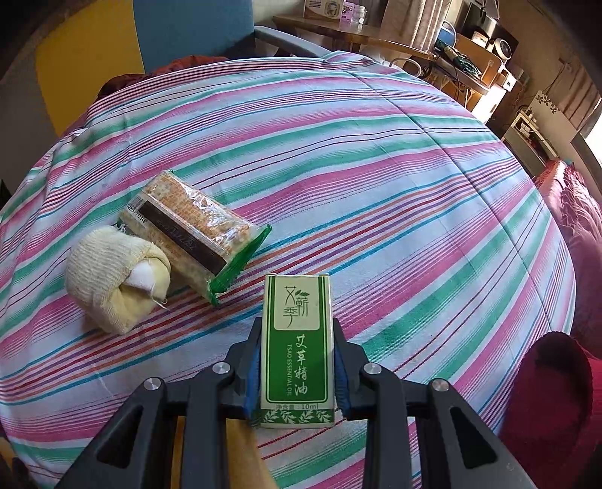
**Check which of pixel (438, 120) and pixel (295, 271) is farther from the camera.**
pixel (438, 120)

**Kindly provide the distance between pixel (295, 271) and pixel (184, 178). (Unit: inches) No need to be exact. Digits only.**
5

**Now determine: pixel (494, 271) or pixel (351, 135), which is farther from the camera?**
pixel (351, 135)

